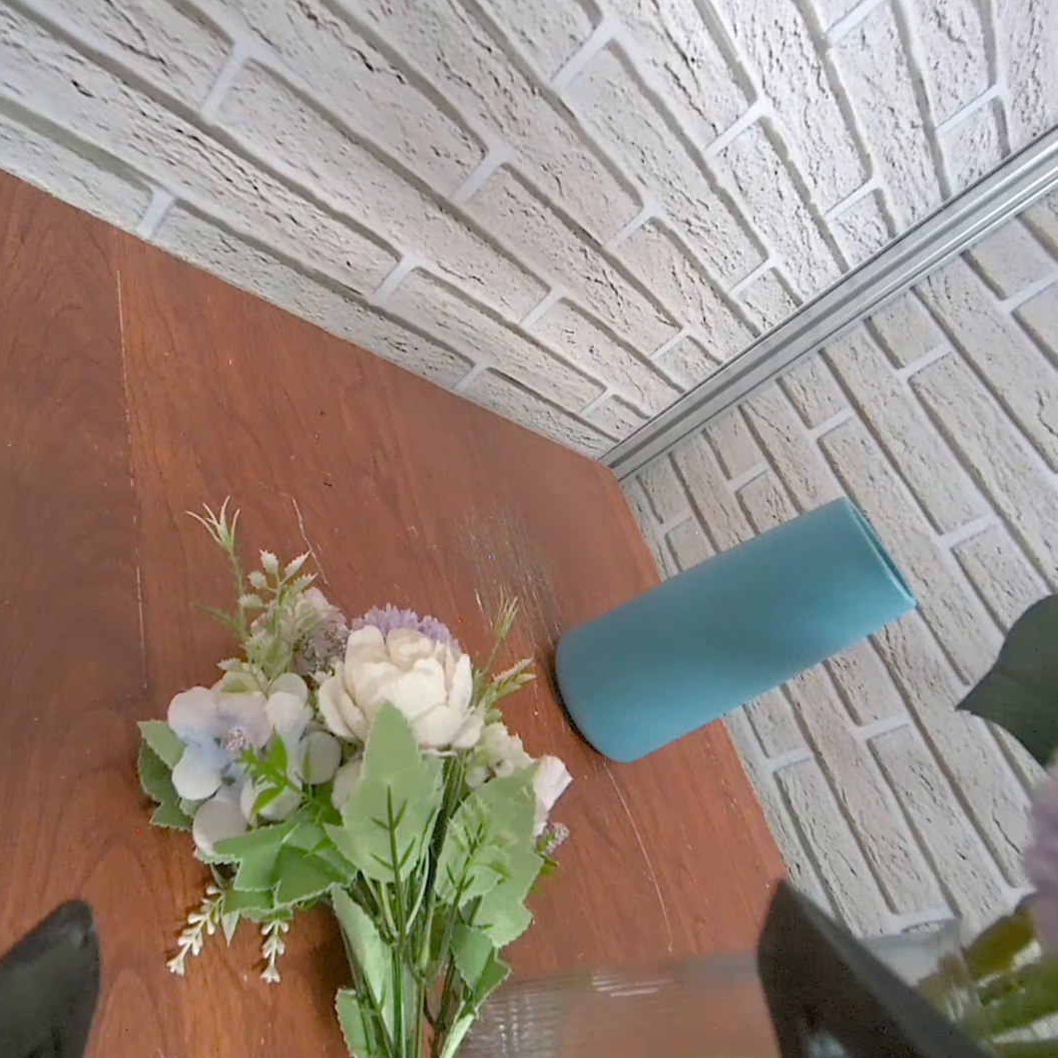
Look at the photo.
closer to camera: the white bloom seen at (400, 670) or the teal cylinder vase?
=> The white bloom
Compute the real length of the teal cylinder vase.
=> About 21.5 cm
